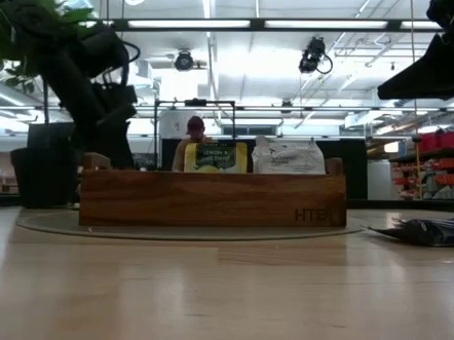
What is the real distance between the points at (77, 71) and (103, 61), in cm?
4.6
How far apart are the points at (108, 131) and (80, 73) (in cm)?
12.0
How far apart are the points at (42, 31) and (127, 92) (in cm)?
14.9
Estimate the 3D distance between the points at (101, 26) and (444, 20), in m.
0.489
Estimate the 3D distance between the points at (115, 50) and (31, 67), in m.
0.128
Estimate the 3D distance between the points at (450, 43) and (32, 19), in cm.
52.2
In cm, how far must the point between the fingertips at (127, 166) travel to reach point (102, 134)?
11.3
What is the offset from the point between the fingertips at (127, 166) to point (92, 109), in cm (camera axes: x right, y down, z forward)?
-3.9, -9.1, -5.8
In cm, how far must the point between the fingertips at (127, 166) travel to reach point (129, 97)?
11.9
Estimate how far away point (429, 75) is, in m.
0.369
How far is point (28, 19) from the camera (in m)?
0.469
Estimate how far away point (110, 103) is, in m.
0.537
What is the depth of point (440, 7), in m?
0.381
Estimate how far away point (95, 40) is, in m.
0.530
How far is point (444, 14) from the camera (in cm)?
38.6
